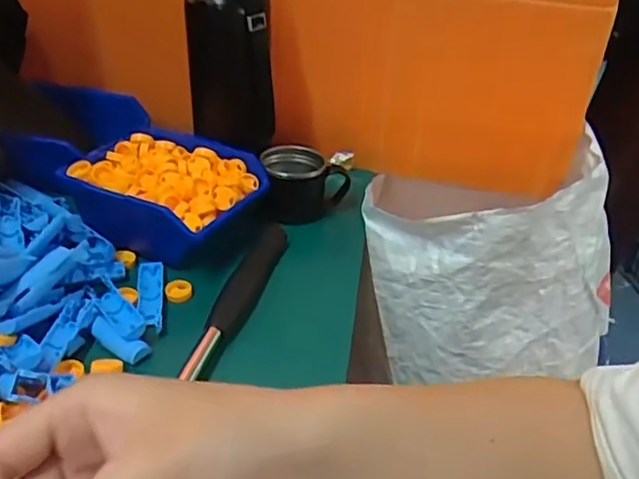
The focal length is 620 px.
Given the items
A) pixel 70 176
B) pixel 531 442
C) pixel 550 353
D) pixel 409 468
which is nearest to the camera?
pixel 409 468

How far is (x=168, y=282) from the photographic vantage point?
1.584 ft

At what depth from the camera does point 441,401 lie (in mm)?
316

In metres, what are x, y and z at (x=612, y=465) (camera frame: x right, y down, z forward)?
(0.153, 0.118, 0.322)

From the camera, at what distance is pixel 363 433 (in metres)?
0.27

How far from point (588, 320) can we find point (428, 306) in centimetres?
16.0

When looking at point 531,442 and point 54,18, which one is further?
point 54,18

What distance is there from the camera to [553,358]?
569 mm

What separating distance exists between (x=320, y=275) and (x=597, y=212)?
253 mm

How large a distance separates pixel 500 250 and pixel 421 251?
6.9cm

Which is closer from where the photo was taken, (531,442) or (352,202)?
(531,442)

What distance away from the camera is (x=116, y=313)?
17.18 inches

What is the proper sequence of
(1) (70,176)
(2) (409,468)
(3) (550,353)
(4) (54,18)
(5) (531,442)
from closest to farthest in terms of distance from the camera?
(2) (409,468)
(5) (531,442)
(1) (70,176)
(3) (550,353)
(4) (54,18)

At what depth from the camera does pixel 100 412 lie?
0.769 feet

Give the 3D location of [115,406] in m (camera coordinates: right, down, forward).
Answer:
(-0.077, 0.063, 0.237)

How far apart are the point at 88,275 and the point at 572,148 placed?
462mm

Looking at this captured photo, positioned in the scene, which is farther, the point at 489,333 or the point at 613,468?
the point at 489,333

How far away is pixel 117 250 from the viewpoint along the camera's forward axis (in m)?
0.51

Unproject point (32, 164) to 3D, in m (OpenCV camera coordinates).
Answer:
(-0.253, -0.066, 0.553)

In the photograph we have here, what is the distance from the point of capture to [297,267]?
23.14 inches

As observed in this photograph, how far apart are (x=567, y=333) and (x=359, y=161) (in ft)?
0.87

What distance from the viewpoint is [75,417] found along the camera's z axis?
0.23 meters

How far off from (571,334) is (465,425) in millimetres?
305
